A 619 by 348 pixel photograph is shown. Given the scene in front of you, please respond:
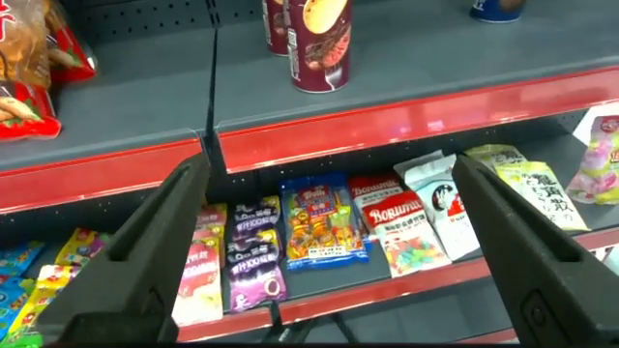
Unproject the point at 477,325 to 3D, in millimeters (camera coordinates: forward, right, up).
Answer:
(936, 498, -434)

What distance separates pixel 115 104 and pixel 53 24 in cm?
16.0

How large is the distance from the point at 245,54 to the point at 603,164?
0.742 metres

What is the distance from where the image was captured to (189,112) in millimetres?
332

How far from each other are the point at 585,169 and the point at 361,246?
51.3 cm

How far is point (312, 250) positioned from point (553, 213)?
0.523 m

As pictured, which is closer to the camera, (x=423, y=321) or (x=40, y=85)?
(x=40, y=85)

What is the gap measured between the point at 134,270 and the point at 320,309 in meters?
0.591

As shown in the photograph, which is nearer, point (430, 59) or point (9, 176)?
point (9, 176)

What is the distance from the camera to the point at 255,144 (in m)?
0.307

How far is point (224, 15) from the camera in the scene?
497 millimetres

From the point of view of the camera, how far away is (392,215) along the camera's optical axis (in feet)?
2.192

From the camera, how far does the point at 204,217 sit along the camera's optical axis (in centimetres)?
73.1

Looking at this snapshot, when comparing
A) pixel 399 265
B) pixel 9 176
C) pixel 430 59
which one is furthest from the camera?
pixel 399 265

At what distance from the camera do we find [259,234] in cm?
69.1

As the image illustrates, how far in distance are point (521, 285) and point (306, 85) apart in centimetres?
28.8

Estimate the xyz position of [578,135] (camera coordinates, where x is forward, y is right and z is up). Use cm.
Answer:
(86.0, 73.7, 12.3)

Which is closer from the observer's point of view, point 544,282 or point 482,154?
point 544,282

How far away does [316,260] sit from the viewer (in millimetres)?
624

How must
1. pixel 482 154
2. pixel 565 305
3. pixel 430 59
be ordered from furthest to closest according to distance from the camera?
1. pixel 482 154
2. pixel 430 59
3. pixel 565 305

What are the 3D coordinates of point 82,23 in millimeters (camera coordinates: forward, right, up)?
(481, -354, 243)

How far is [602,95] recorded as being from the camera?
1.104 feet

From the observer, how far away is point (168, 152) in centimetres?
30.2
